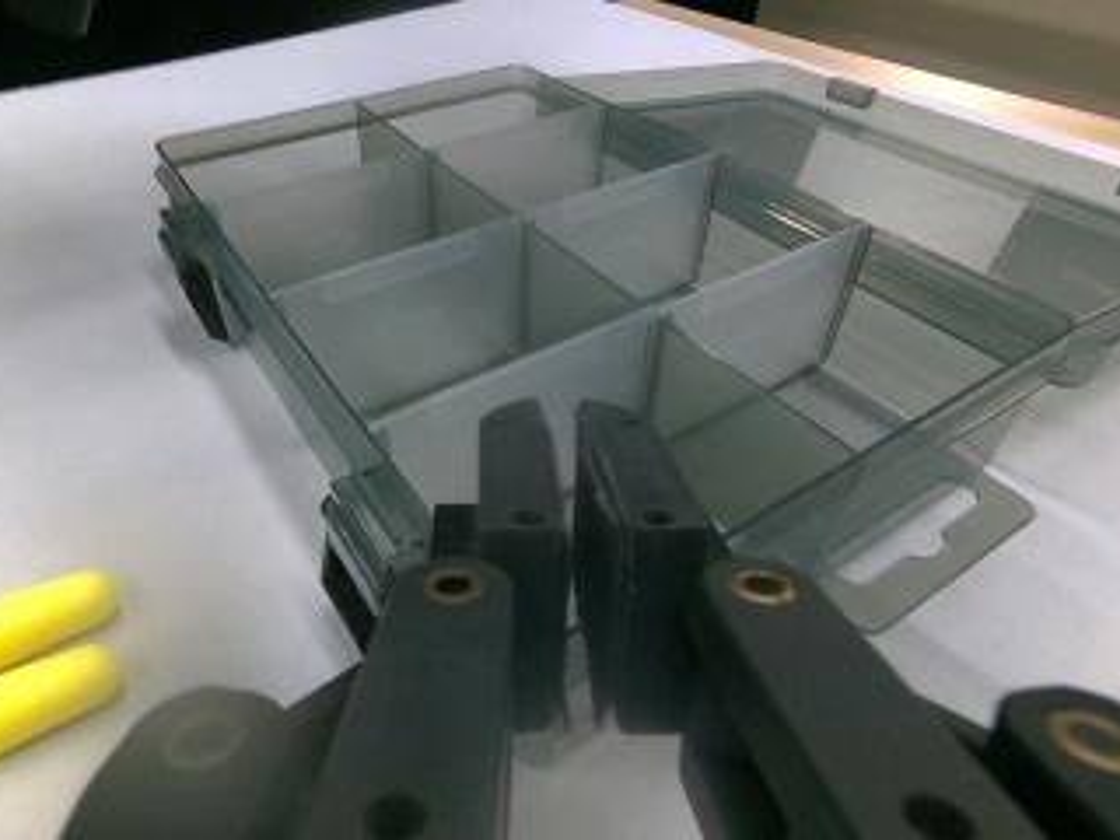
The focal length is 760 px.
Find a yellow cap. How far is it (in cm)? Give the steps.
Pixel: (15, 705)
Edge pixels: (20, 670), (50, 730)
Size in pixels = sqrt((50 - 20)**2 + (730 - 670)**2) = 67 px
Physical size ~ 1.1 cm
Depth = focal length * physical size / size in pixels = 760 * 1.1 / 67 = 12.5 cm
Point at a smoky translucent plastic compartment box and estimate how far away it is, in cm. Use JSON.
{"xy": [733, 250], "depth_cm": 21.3}
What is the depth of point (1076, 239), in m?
0.24
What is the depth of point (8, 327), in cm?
22.7
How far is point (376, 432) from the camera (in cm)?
12.2
